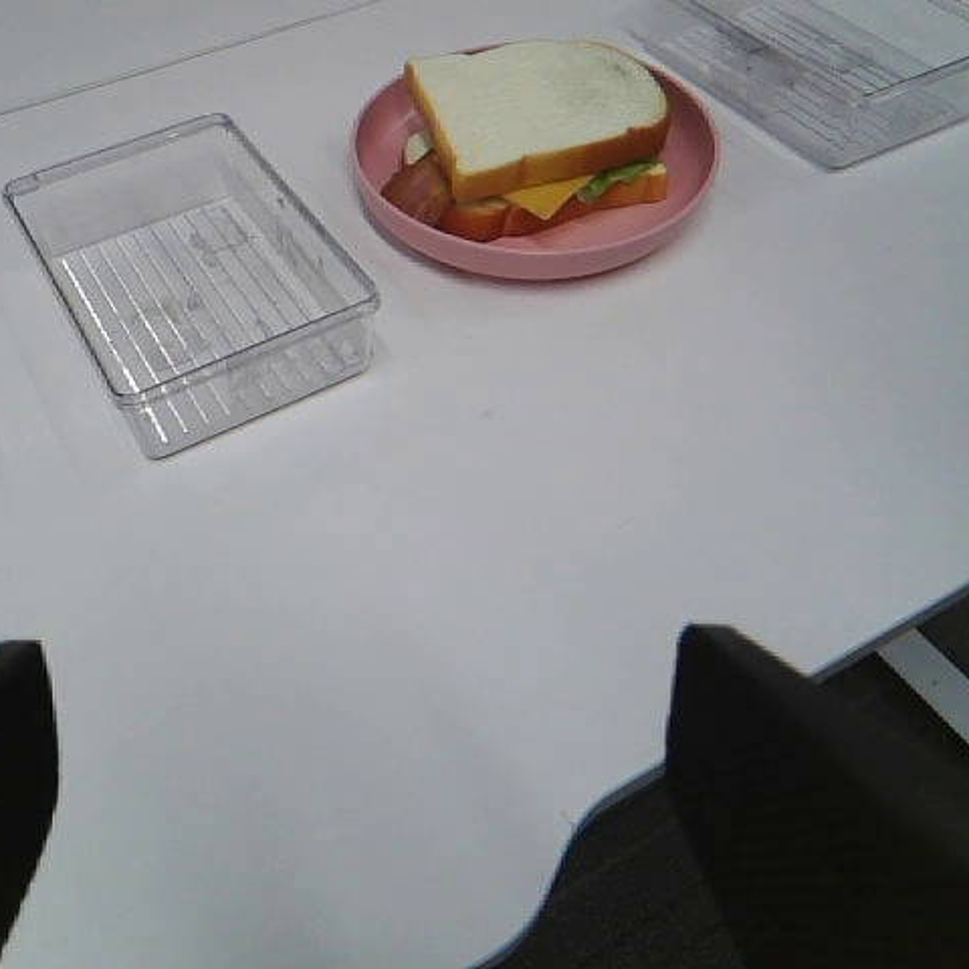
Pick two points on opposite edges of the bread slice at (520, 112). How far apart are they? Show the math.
Actual size ≈ 13.2 cm
Edge pixels: (432, 132), (656, 82)
Apparent size = √((656 - 432)² + (132 - 82)²) = 230 px
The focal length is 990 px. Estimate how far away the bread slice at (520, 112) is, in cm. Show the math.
Depth = focal length · actual size / apparent size = 990 · 13.2 / 230 = 56.8 cm
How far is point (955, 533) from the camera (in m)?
0.422
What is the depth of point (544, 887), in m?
0.338
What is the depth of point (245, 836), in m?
0.354
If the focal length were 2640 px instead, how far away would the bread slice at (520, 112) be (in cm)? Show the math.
Depth = focal length · actual size / apparent size = 2640 · 13.2 / 230 = 151.5 cm
